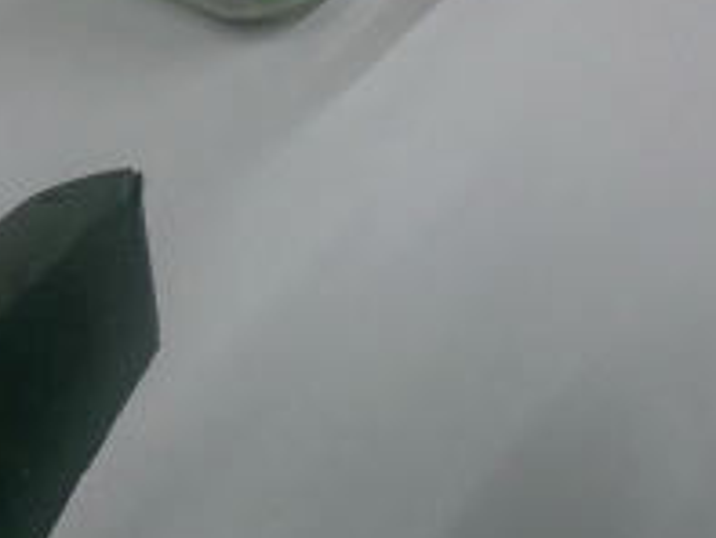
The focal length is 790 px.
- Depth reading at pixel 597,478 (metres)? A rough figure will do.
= 0.14
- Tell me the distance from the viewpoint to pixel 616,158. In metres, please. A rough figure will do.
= 0.17
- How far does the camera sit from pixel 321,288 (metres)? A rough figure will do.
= 0.17
